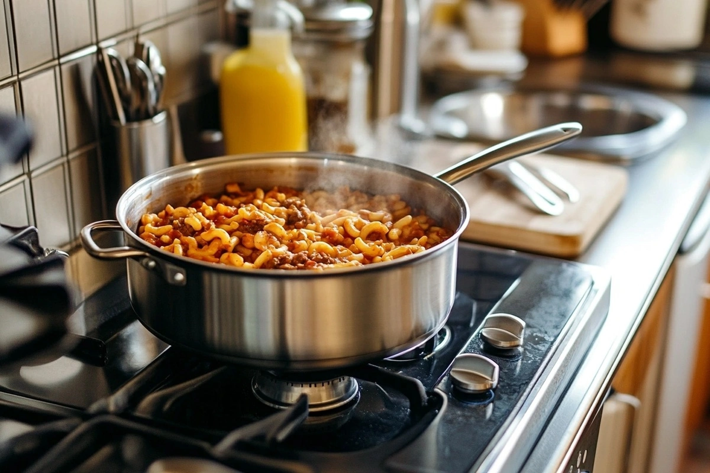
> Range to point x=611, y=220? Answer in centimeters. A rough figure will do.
158 cm
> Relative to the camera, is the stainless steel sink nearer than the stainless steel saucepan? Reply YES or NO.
NO
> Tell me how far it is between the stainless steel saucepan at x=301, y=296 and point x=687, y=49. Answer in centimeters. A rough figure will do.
142 cm
